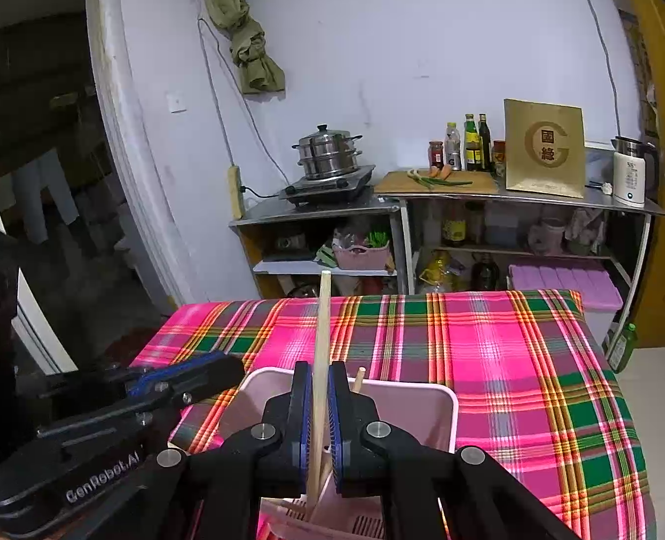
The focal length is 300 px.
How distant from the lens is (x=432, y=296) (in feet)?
1.62

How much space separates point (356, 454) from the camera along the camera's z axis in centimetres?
6.9

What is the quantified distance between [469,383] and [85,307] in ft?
9.88

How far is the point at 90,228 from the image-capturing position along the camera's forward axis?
2125 millimetres

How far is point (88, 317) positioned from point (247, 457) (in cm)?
302.1

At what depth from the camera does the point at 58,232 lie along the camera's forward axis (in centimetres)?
182.2

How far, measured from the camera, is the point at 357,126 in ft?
4.48

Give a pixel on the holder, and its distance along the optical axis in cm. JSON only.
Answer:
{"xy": [422, 399], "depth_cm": 17.7}

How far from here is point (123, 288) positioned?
7.967 ft

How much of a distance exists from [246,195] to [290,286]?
52.9 centimetres

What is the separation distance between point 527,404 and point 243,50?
1653 millimetres

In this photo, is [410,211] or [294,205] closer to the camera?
[410,211]

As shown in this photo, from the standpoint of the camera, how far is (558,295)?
1.359ft

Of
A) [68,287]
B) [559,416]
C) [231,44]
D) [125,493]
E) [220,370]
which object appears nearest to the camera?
[125,493]

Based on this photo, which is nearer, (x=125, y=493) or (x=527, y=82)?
(x=125, y=493)

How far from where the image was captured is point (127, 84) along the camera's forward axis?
772mm

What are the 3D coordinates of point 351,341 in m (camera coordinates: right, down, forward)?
(0.028, 0.103, 0.432)

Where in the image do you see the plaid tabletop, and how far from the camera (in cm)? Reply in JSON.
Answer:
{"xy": [516, 359], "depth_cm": 32.7}

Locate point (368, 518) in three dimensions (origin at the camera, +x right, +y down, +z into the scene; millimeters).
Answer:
(35, 217, 201)
